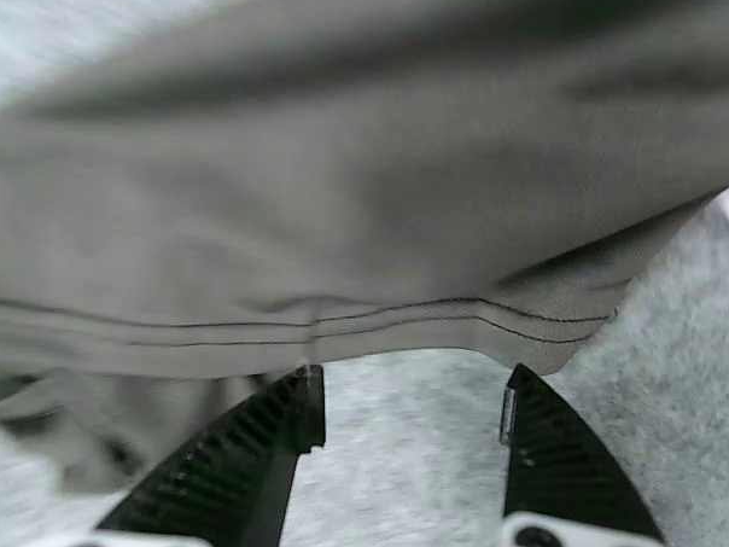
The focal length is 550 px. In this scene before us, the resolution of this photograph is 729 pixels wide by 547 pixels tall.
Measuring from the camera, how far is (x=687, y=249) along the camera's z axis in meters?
0.18

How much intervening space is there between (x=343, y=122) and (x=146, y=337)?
10.1 cm

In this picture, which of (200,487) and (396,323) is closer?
(200,487)

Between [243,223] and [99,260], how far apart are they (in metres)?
0.05

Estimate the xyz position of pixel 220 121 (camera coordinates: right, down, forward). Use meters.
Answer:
(-0.047, -0.050, 0.179)

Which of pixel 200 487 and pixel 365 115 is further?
pixel 365 115

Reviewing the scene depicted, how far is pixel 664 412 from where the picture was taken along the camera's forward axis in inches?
7.63

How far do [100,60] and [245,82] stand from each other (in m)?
0.05

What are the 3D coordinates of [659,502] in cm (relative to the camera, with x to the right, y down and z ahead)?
(10.6, 8.3, 20.1)

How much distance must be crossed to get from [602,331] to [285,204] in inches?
4.51

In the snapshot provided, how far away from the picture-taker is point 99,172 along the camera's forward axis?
0.604 feet

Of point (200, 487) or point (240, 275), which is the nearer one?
point (200, 487)

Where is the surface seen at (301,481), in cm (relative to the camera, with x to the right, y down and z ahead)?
(-2.3, 7.6, 20.2)

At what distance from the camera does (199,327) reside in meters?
0.19

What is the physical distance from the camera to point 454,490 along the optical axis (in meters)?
0.20

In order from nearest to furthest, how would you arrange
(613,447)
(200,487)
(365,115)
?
(200,487), (365,115), (613,447)

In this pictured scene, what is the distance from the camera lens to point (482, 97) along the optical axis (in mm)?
164

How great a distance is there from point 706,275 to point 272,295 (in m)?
0.14

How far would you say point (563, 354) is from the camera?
0.591 ft

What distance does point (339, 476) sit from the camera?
201 millimetres

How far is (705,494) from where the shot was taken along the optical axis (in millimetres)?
200

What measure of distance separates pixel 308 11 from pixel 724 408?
0.630 feet

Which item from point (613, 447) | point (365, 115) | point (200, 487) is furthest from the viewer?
point (613, 447)
